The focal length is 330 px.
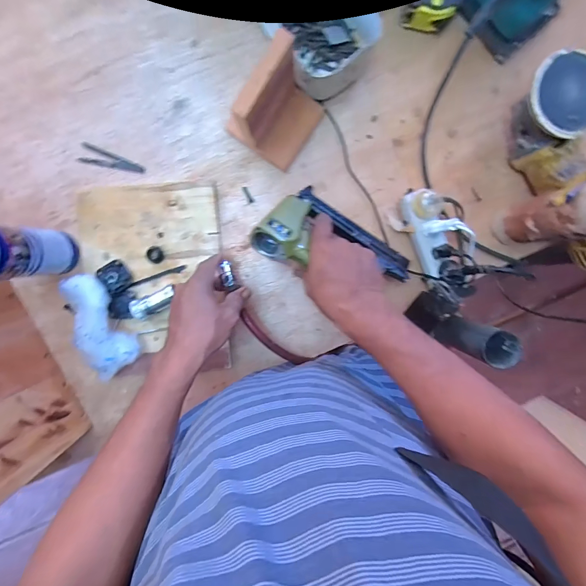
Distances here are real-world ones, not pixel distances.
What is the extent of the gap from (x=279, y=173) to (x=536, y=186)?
36.6cm

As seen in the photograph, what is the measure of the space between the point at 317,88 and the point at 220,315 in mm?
327

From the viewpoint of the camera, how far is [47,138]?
48.6 centimetres

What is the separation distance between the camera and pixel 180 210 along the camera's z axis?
0.490 meters

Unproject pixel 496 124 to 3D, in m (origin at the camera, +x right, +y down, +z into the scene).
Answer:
(0.302, -0.250, 0.494)

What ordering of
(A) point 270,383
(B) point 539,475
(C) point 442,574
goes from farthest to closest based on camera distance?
(A) point 270,383 > (B) point 539,475 > (C) point 442,574

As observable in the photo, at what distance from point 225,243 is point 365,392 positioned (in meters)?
0.290

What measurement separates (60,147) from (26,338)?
11.23 inches

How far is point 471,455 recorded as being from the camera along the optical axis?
0.284 metres

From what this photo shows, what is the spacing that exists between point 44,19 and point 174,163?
25.7 cm

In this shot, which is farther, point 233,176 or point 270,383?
point 233,176

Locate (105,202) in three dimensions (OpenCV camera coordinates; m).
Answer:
(-0.276, -0.134, 0.492)

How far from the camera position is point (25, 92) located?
477mm

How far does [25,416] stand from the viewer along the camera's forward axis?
43.1 centimetres

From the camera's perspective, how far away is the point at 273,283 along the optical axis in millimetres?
513

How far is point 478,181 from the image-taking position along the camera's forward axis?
1.613 feet

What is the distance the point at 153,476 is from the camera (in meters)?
0.323

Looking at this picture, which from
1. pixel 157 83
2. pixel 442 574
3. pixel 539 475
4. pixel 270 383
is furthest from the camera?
pixel 157 83

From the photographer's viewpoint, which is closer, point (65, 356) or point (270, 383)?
point (270, 383)

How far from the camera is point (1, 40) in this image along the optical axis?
0.461m

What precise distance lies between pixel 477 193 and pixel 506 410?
1.111 feet

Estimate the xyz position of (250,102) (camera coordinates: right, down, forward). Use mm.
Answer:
(-47, -210, 368)

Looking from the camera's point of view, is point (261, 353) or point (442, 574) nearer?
point (442, 574)
